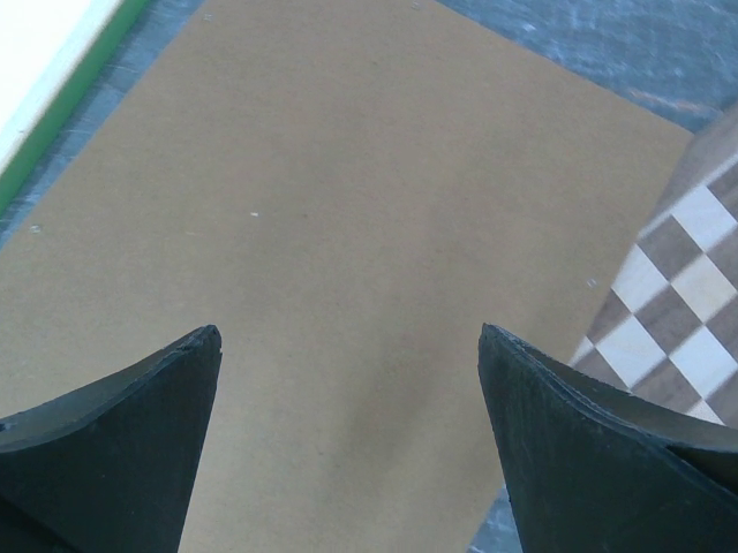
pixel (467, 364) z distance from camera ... 27.2 cm
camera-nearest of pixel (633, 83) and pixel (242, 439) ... pixel (242, 439)
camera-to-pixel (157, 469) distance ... 10.1 cm
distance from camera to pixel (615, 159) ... 30.0 cm
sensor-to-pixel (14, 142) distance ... 27.2 cm
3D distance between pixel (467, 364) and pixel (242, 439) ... 12.7 cm
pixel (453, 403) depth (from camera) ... 26.7 cm
